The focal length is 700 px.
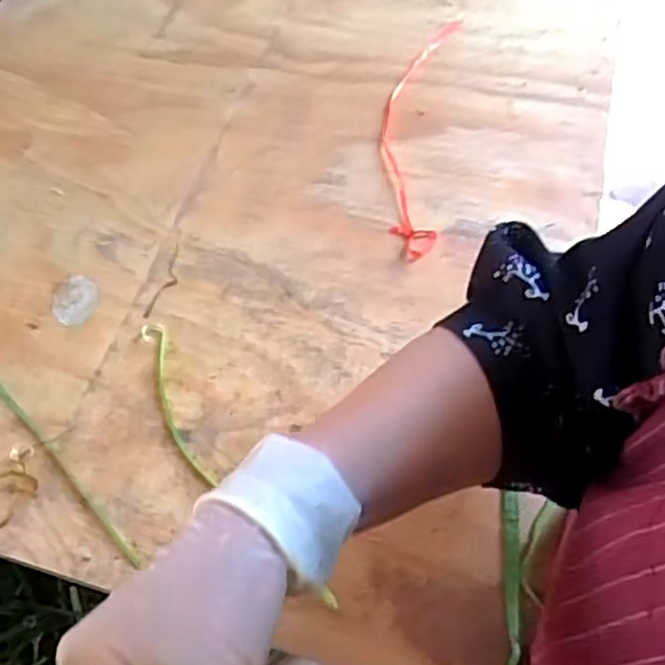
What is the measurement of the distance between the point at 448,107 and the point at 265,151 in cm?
16.5

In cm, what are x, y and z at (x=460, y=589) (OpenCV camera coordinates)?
(6.9, 14.2, 38.3)

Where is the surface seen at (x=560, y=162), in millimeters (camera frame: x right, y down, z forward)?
(180, -134, 600)

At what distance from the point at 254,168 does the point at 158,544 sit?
32.3cm

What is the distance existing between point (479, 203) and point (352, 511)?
370 millimetres

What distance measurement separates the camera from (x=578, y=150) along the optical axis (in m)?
0.608

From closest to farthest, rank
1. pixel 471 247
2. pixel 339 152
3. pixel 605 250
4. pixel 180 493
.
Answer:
1. pixel 605 250
2. pixel 180 493
3. pixel 471 247
4. pixel 339 152

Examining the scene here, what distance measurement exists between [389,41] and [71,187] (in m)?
0.337

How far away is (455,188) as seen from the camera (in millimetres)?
576

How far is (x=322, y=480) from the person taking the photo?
0.247 meters

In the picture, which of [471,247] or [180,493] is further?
[471,247]

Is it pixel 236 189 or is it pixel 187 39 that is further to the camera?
pixel 187 39

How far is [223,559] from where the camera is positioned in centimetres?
21.7

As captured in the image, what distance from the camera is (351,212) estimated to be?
21.75 inches

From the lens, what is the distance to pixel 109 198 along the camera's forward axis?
563mm

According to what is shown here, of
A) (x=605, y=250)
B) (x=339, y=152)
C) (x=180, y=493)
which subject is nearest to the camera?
(x=605, y=250)

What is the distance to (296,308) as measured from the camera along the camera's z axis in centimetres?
49.8

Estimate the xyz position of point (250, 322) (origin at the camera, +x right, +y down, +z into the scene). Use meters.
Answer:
(-0.059, -0.006, 0.489)

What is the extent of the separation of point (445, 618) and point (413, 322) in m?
0.200

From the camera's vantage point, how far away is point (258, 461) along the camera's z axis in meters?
0.252

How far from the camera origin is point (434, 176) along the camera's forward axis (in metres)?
0.586

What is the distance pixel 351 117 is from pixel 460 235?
0.528 ft

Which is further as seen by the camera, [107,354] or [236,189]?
[236,189]
